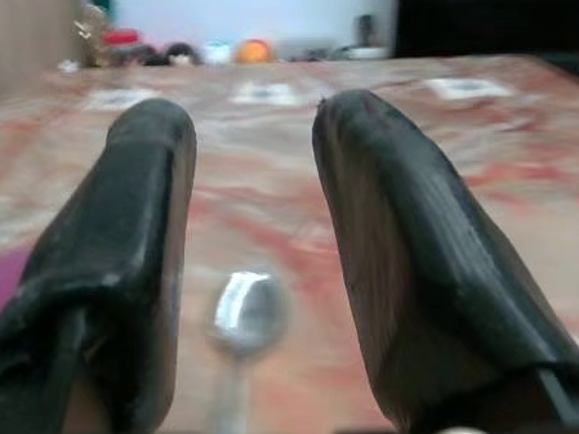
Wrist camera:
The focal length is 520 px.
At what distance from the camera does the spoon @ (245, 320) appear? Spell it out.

twenty-eight centimetres

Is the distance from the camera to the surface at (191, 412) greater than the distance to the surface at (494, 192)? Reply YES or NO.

NO

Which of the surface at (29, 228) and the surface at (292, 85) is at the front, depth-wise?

the surface at (29, 228)

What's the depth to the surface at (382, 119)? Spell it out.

eight centimetres

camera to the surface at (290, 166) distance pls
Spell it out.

forty-nine centimetres

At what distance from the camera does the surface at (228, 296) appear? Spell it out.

twenty-nine centimetres

